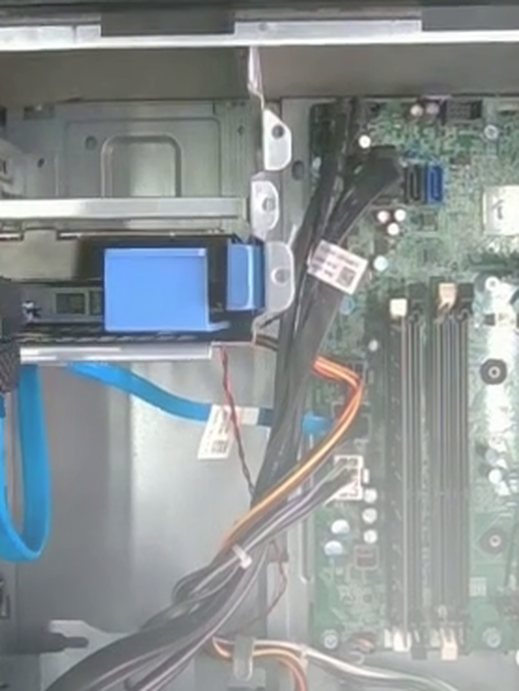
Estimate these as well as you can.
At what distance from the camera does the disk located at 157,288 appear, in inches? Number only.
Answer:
7.4
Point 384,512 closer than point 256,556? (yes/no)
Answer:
no
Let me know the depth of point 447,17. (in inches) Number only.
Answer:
6.7
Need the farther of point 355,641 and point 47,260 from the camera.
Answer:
point 355,641
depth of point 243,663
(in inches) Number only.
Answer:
12.3
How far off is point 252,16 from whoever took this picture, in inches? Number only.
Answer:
6.7
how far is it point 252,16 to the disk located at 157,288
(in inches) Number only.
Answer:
2.8
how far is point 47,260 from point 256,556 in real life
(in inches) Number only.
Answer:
5.9
